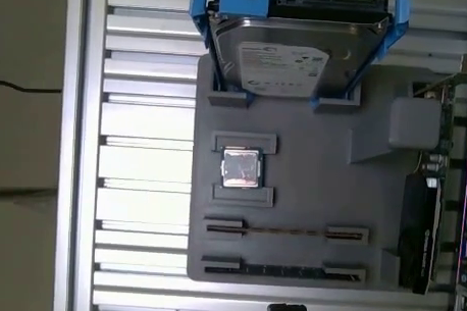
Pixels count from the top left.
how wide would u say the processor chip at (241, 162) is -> 3.5 cm.
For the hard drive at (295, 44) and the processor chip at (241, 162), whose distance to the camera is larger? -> The processor chip.
